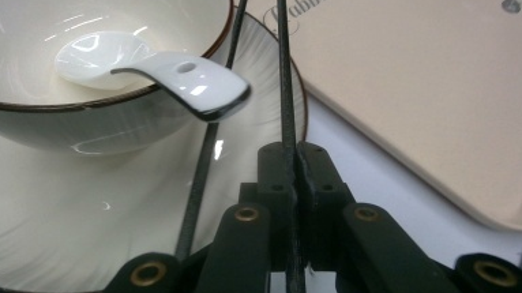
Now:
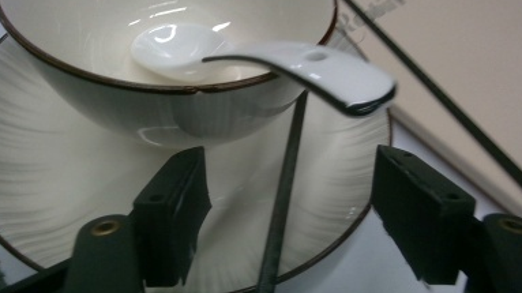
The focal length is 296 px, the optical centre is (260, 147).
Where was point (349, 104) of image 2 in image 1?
[200, 111]
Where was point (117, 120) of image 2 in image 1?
[25, 136]
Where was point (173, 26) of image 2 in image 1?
[96, 35]
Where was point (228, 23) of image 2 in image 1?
[146, 26]
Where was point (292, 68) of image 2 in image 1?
[164, 81]
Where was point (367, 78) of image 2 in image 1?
[223, 85]
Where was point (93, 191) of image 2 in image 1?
[28, 201]
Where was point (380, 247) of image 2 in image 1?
hidden
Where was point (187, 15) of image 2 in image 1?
[109, 24]
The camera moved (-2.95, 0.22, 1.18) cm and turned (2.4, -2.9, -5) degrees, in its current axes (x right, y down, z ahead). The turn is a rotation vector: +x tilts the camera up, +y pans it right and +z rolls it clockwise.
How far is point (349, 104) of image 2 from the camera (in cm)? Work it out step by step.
Match in image 1: (200, 111)
Lens distortion: small
With the camera's turn undone = (200, 111) rotated by (-2.4, 2.9, 5) degrees = (218, 119)
Disparity in x = 218 - 349 = -131 px
Pixels from centre = 218 - 260 = -42 px
Depth = (focal length * move right - pixels from centre * move ahead) / disparity = (296 * (-2.95) - (-42) * 1.18) / (-131) = (-873.2 - (-49.56)) / (-131) = -823.64 / (-131) = 6.3 cm
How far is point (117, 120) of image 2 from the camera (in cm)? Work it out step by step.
Match in image 1: (25, 136)
Lens distortion: small
With the camera's turn undone = (25, 136) rotated by (-2.4, 2.9, 5) degrees = (50, 130)
Disparity in x = 50 - 117 = -67 px
Pixels from centre = 50 - 260 = -210 px
Depth = (focal length * move right - pixels from centre * move ahead) / disparity = (296 * (-2.95) - (-210) * 1.18) / (-67) = (-873.2 - (-247.8)) / (-67) = -625.4 / (-67) = 9.3 cm
